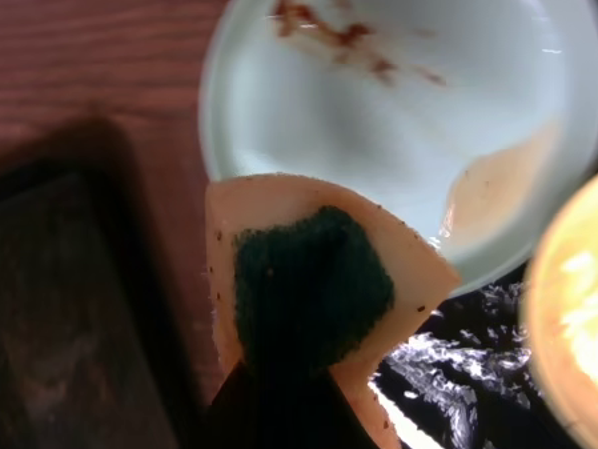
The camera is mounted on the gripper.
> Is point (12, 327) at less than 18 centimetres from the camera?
no
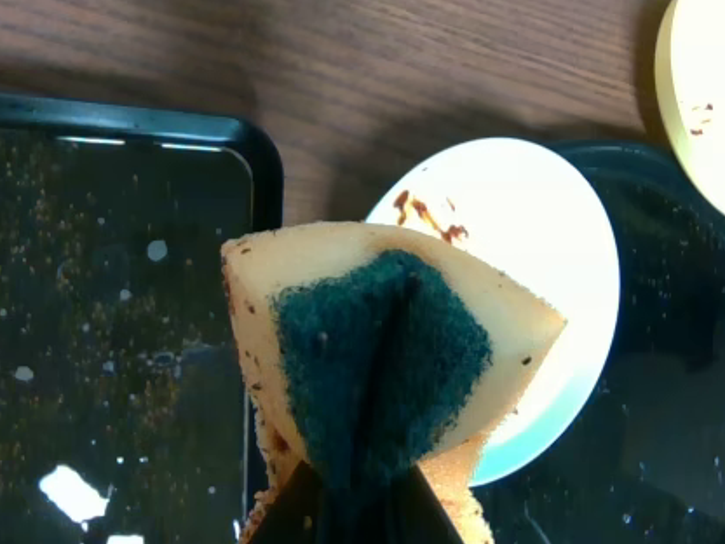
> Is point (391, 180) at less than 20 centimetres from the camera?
no
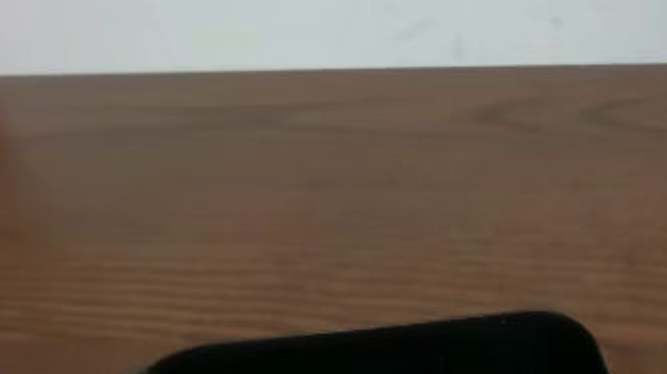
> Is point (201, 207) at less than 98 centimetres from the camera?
yes
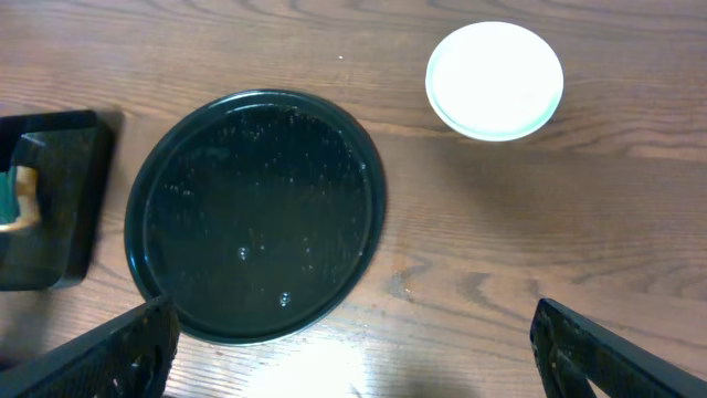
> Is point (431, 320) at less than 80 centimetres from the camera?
yes
